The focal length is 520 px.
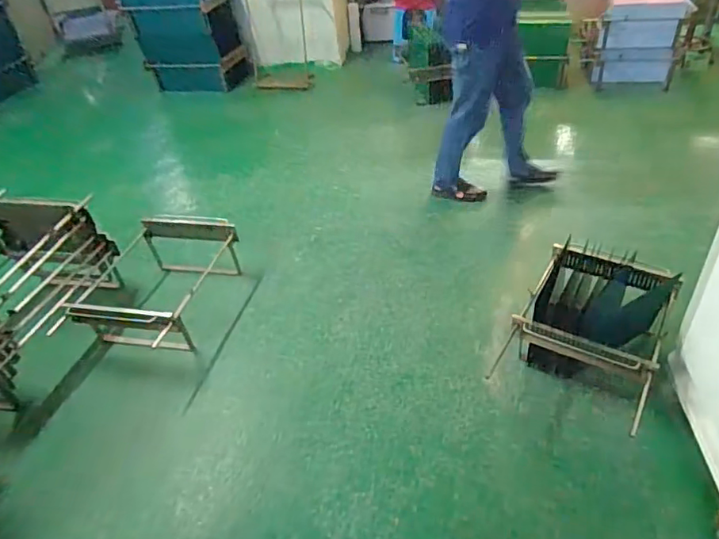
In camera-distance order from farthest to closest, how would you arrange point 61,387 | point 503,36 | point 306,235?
point 306,235 > point 503,36 > point 61,387

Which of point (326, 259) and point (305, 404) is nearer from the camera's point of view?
point (305, 404)

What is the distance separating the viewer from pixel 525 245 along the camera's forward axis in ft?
8.227

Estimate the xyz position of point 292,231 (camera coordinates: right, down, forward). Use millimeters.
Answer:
(-316, -182, 2561)

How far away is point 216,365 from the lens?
1.970 m

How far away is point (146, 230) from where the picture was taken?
232.4 cm

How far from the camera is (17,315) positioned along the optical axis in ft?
6.005

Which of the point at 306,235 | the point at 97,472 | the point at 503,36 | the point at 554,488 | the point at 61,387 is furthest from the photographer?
the point at 306,235

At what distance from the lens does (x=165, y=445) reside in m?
1.750

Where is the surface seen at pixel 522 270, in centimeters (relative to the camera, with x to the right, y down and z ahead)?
(78.2, 0.5, 246.4)

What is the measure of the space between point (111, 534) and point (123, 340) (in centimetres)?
76.2

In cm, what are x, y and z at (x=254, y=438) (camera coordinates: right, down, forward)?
(-33.0, 53.8, 170.2)

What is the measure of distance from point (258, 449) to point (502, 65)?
73.49 inches

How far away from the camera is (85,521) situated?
5.143 feet

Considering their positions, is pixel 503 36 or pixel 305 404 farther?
pixel 503 36

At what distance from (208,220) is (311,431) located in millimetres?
1063

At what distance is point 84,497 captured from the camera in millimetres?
1628

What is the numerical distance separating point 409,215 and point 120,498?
1637mm

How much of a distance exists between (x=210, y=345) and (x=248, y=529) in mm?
740

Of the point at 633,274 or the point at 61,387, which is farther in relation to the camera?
the point at 61,387

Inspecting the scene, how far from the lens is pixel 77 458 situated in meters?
1.741

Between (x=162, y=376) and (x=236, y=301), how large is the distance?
1.272ft

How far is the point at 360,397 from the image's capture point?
1.747 metres
